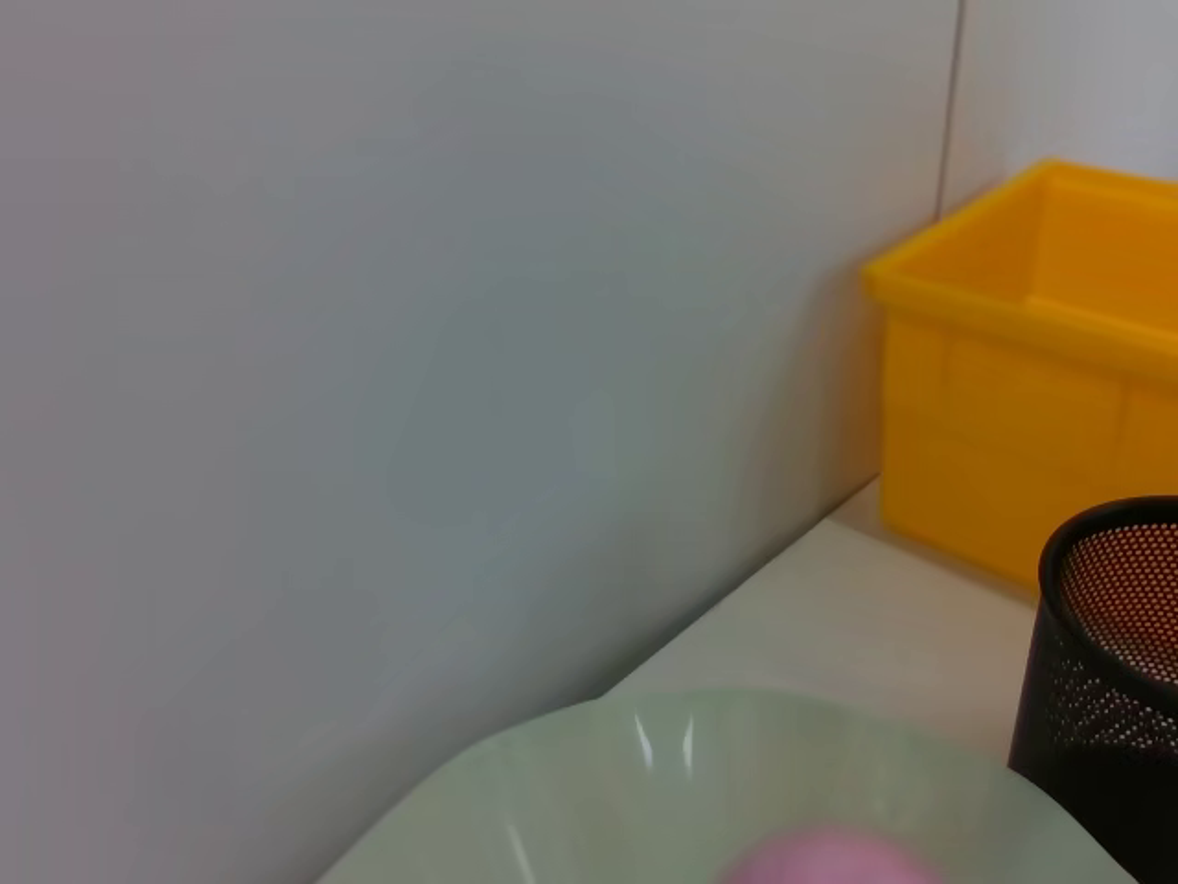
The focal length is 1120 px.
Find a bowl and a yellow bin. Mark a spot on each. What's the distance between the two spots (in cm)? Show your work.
Bowl: pixel (619, 790), depth ≈ 31.1 cm
Yellow bin: pixel (983, 424), depth ≈ 40.4 cm
Gap in the image plane ≈ 16.9 cm
Depth gap = 40.4 − 31.1 = 9.3 cm
Distance = √(gap in the image plane² + depth gap²) = √(16.9² + 9.3²) = 19.3 cm
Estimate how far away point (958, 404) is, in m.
0.407
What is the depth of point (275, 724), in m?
0.316
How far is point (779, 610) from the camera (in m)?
0.431
